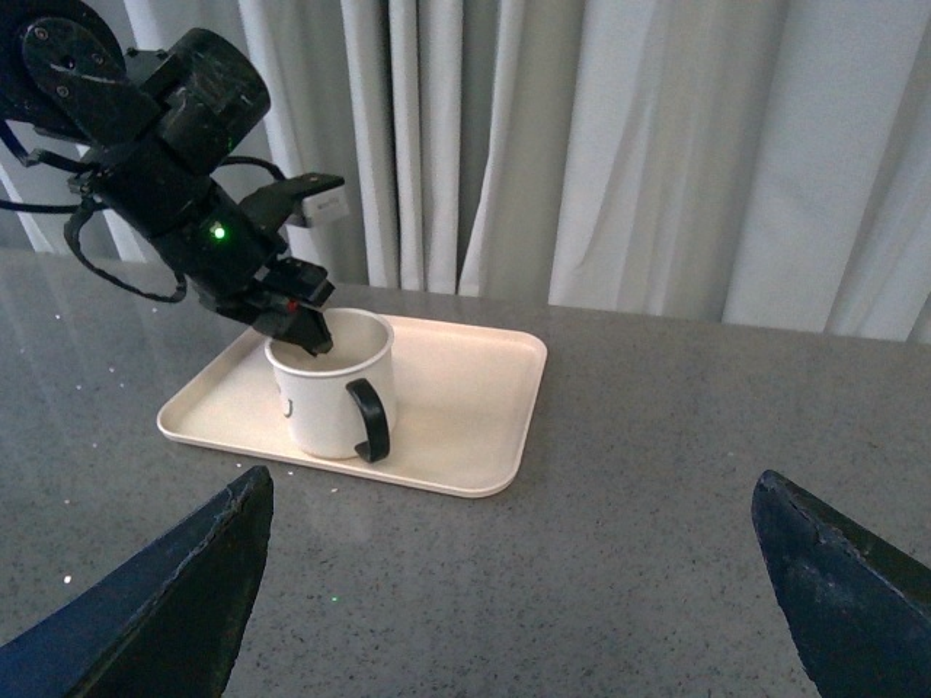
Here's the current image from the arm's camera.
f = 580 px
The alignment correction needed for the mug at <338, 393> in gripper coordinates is 3.9 inches left and 6.1 inches down.
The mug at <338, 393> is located 12.6 inches from the end effector's fingertips.
